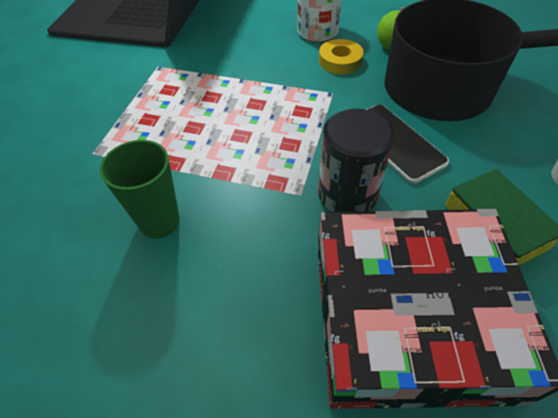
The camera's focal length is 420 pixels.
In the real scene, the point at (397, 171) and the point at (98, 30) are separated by 59 cm, point to point.
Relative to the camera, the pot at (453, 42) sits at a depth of 67 cm.
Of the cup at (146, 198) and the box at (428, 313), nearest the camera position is the box.
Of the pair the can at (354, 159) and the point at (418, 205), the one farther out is the point at (418, 205).
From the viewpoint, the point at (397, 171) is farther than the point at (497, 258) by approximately 15 cm.
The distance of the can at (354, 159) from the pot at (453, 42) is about 39 cm.
